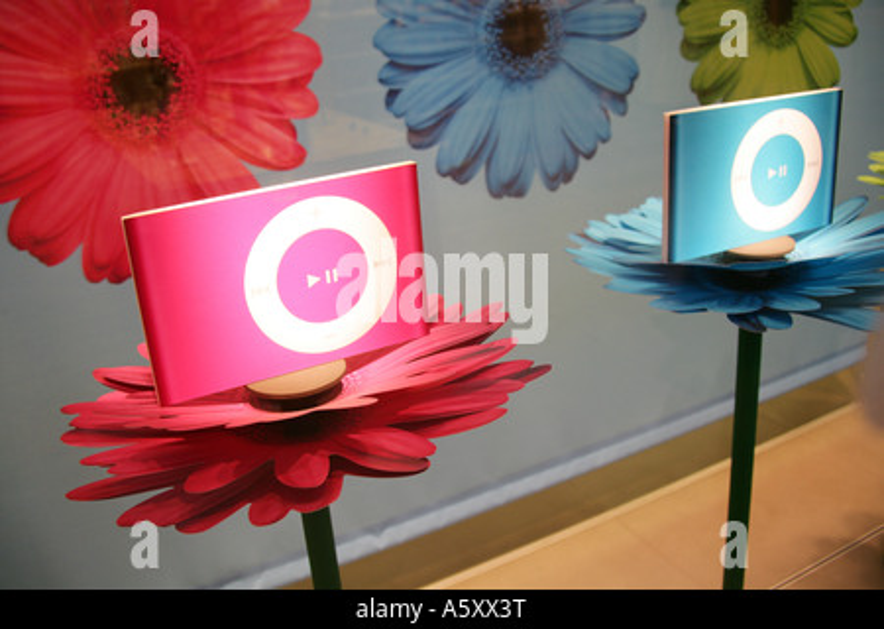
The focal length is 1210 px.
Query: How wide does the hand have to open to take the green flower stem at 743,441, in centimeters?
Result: 2.7
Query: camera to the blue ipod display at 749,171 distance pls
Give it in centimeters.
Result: 140.0
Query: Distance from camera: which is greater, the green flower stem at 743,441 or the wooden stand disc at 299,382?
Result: green flower stem
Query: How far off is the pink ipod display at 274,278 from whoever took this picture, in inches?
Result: 47.2
